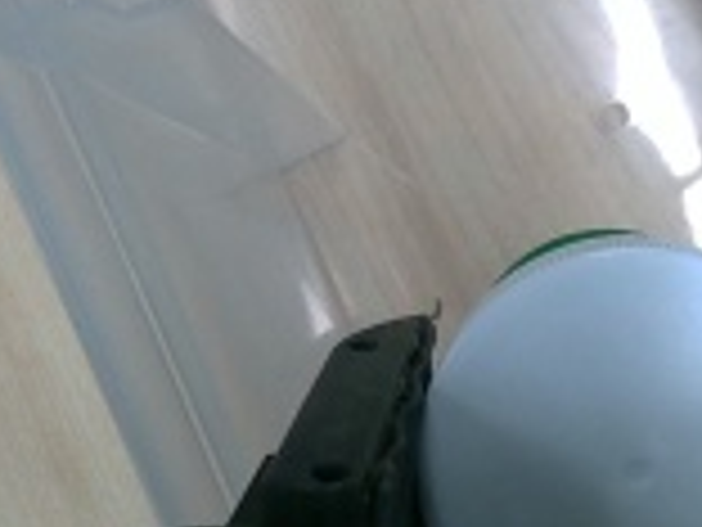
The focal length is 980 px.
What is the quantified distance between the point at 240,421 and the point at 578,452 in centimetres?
13.8

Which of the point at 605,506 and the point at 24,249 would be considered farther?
the point at 24,249

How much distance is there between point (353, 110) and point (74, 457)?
94 mm

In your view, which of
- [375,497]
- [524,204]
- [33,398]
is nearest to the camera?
[375,497]

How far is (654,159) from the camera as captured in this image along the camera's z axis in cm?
19.5

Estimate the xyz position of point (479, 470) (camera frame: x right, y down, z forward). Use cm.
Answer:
(1.1, 1.8, 8.4)

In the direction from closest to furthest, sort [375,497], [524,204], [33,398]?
[375,497], [524,204], [33,398]

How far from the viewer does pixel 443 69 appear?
0.672 feet

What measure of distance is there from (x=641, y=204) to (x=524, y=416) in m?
0.12

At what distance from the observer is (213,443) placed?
21.3cm

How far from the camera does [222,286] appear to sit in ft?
0.70

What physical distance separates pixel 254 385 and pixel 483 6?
0.09m

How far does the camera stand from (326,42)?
0.689ft

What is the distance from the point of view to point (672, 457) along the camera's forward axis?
79mm

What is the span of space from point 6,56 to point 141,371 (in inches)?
4.15

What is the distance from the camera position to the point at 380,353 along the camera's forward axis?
0.10 m

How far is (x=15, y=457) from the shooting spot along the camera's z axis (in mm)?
222

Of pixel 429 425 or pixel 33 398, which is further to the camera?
pixel 33 398

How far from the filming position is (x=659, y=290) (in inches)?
3.23

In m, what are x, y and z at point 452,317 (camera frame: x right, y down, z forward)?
(0.021, 0.011, 0.203)

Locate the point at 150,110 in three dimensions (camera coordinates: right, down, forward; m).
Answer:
(-0.040, -0.031, 0.217)

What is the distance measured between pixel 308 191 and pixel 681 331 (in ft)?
0.45
